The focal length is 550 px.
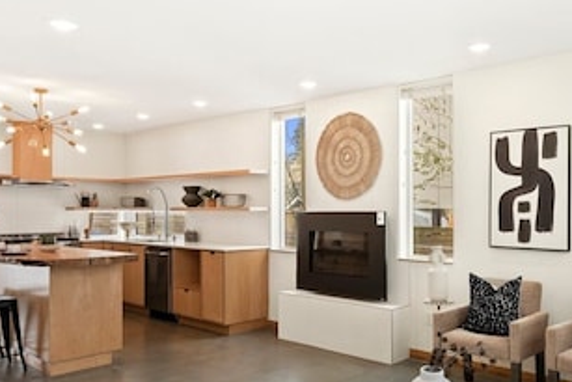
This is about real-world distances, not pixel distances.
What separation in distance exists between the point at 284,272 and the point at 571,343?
367cm

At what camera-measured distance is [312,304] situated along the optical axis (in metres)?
5.82

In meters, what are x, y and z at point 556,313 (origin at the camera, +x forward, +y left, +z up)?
(4.15, -2.16, -0.98)

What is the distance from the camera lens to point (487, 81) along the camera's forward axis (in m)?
4.69

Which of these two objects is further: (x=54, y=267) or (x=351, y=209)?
(x=351, y=209)

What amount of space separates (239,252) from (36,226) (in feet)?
11.8

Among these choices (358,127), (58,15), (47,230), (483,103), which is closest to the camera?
(58,15)

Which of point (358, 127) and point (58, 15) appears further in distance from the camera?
point (358, 127)

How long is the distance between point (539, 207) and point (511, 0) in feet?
5.89

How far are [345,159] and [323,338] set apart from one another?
6.20 ft

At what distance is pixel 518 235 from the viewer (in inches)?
173

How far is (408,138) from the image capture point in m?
5.43

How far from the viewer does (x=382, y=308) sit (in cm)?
515

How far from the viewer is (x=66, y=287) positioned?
4.99 meters

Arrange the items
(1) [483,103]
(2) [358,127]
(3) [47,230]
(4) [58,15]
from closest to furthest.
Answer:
(4) [58,15], (1) [483,103], (2) [358,127], (3) [47,230]

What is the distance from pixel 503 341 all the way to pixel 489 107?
2.03 metres

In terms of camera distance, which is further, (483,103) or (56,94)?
(56,94)

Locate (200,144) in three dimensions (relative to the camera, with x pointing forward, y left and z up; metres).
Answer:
(7.93, 1.15, 0.63)

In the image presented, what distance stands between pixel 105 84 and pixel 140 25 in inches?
79.5

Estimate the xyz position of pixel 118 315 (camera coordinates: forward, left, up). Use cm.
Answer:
(527, 152, -116)

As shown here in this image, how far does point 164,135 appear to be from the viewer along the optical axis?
8614 millimetres

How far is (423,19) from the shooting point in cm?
362

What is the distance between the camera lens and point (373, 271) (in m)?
5.42
